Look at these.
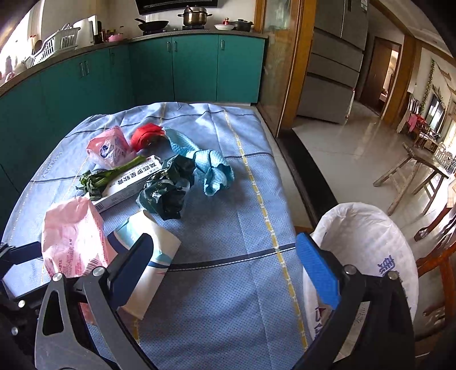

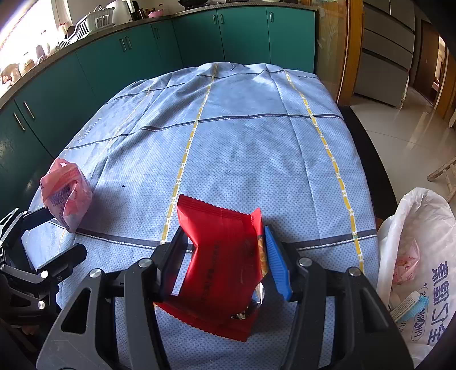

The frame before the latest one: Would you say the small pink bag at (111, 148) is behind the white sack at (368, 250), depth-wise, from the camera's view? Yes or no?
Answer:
No.
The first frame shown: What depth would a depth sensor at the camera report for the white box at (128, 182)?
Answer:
20.4 cm.
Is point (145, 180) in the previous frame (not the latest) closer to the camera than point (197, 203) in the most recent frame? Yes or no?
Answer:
No.
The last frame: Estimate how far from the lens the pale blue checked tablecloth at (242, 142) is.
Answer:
18.8 cm.
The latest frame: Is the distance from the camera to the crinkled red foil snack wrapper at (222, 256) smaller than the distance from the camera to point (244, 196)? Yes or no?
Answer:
Yes.
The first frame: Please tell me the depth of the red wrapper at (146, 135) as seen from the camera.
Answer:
26.5 cm.
